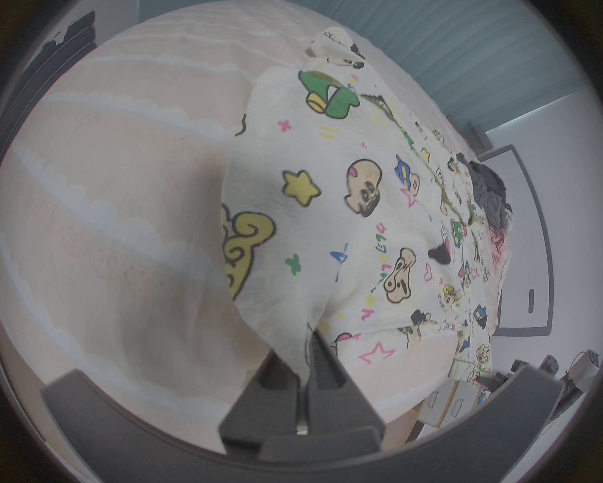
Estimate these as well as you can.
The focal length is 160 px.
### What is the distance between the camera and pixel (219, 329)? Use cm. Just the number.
6.9

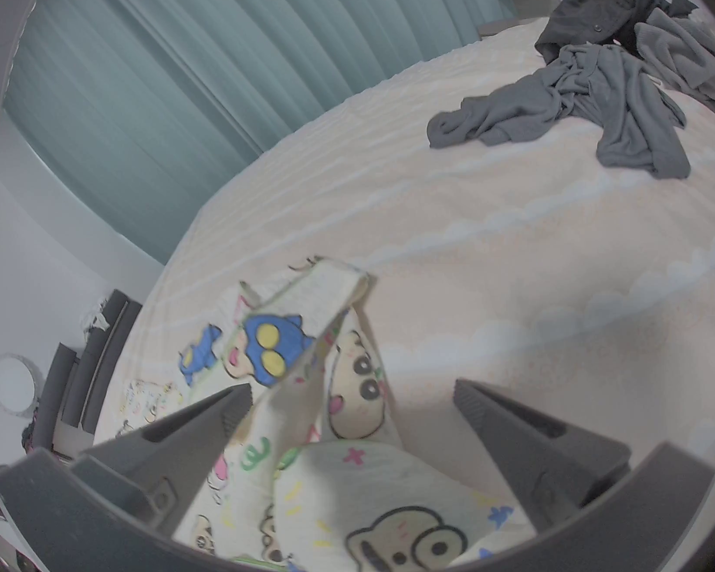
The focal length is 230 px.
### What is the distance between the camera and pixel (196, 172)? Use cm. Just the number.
115.4

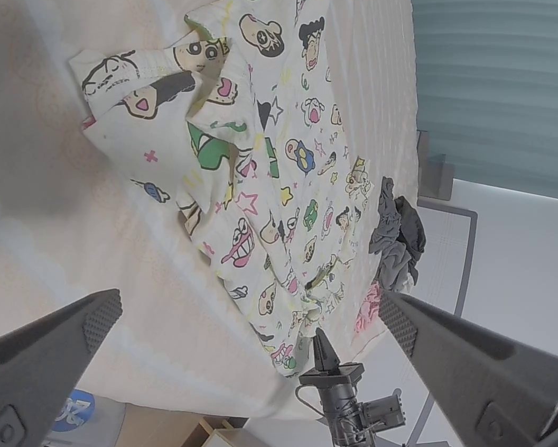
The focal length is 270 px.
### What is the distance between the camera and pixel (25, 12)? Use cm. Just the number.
7.2

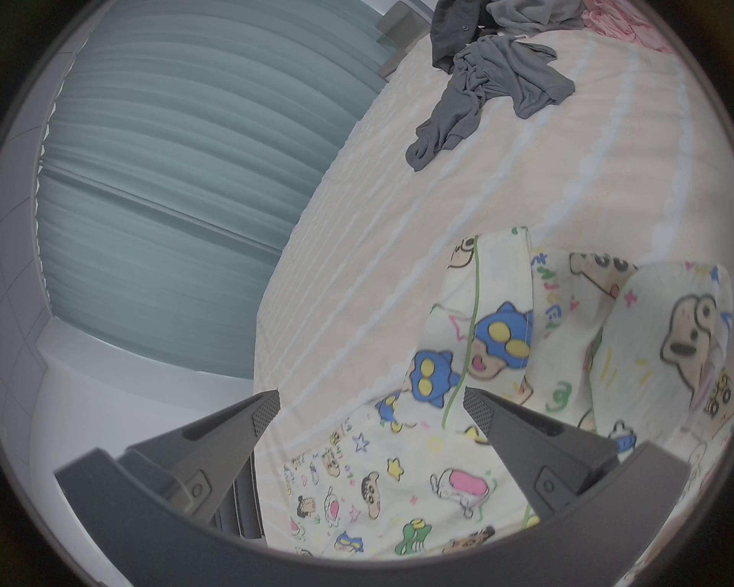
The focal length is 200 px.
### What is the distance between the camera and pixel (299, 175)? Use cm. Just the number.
105.8

